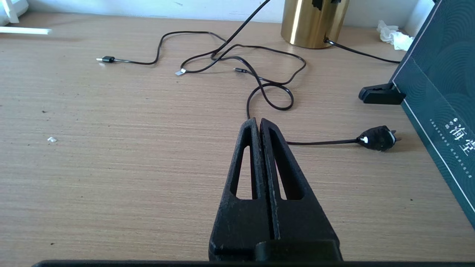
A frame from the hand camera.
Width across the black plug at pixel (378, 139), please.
1.4 inches
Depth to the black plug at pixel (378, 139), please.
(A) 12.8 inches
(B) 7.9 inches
A
